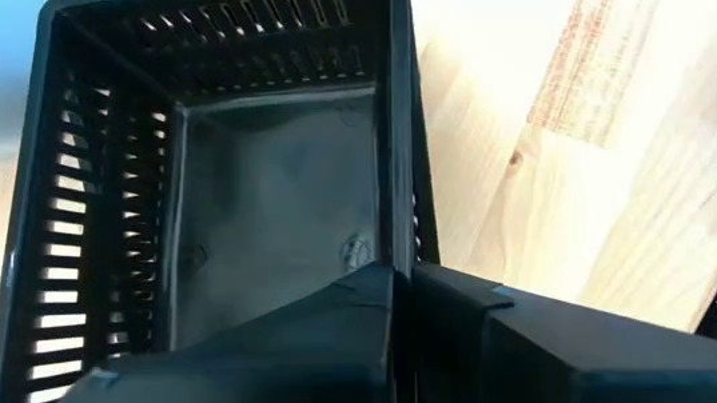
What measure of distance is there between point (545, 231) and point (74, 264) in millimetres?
195

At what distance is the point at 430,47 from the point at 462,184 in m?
0.066

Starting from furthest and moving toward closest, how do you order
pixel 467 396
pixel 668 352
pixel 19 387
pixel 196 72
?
pixel 196 72, pixel 19 387, pixel 467 396, pixel 668 352

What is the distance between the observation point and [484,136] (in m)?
0.203

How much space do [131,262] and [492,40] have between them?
0.183 meters

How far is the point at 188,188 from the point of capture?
7.44 inches

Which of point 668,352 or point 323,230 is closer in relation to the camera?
point 668,352

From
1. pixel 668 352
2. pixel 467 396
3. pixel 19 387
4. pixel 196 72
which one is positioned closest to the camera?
pixel 668 352

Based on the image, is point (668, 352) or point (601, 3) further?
point (601, 3)

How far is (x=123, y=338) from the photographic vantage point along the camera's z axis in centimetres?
16.6

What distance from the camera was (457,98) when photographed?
203 mm

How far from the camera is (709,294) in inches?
7.76

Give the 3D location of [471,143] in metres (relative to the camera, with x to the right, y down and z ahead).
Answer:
(0.053, -0.027, 0.203)

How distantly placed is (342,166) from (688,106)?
0.518 ft

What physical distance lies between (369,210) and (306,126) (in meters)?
0.045

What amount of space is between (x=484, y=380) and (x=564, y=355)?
0.74 inches

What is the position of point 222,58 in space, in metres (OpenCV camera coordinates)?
(-0.053, -0.056, 0.168)

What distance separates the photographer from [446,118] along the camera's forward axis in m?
0.204

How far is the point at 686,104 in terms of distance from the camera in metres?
0.193

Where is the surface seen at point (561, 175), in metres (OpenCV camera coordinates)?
(0.094, -0.012, 0.201)

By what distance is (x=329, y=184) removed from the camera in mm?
176

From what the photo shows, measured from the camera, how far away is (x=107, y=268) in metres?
0.162
